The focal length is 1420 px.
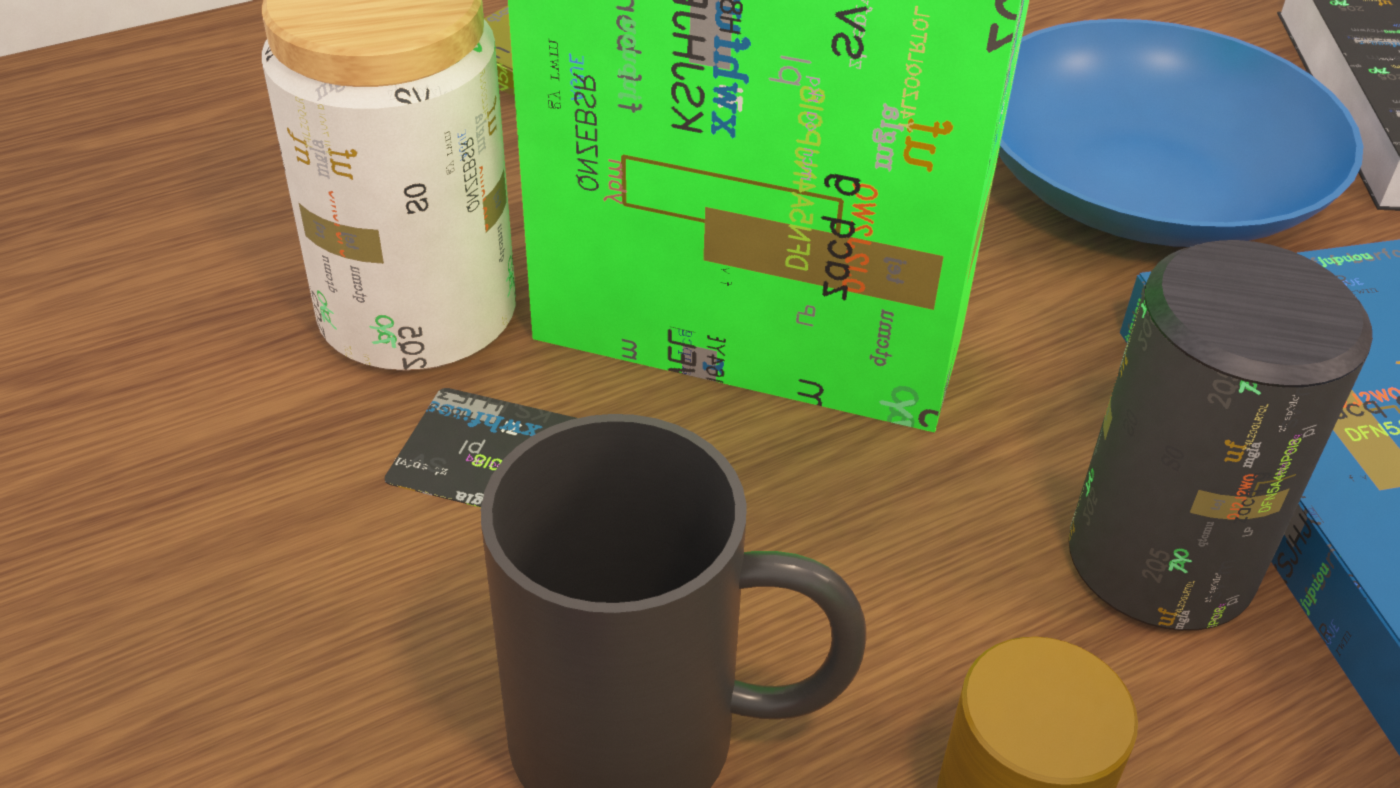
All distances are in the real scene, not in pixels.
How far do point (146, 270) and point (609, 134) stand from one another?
0.236 meters

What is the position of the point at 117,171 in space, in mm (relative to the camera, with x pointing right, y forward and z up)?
(-272, 664, 104)

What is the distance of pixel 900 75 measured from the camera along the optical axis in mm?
454

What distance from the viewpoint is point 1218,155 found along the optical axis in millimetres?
690

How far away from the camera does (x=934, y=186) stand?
1.568 ft

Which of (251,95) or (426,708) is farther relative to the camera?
(251,95)

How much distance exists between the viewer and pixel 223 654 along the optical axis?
469 mm

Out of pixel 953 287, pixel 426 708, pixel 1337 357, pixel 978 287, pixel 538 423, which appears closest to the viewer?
pixel 1337 357

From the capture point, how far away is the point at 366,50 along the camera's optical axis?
0.470 m

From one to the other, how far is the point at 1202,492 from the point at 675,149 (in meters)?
0.210

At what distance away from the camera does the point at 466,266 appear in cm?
54.1

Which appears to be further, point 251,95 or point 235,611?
point 251,95

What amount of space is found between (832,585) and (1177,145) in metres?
0.406

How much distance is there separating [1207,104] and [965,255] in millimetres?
282

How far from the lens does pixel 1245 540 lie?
17.73 inches

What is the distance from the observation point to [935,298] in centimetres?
50.9

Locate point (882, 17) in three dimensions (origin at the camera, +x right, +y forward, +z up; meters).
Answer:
(0.057, 0.443, 0.117)
